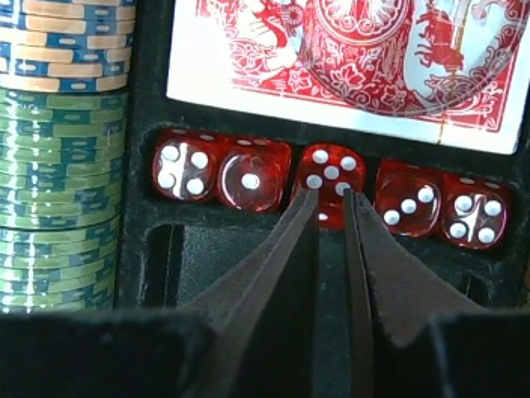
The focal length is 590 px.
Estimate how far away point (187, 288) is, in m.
0.18
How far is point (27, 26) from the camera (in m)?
0.13
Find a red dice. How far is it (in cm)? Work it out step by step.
Pixel: (408, 198)
Opposite edges: (399, 232), (415, 166)
Span in pixels = sqrt((415 - 399)**2 + (232 - 166)**2) = 68 px
Physical span ~ 1.8 cm
Depth = focal length * physical span / span in pixels = 590 * 1.8 / 68 = 15.6 cm
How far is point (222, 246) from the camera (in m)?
0.17
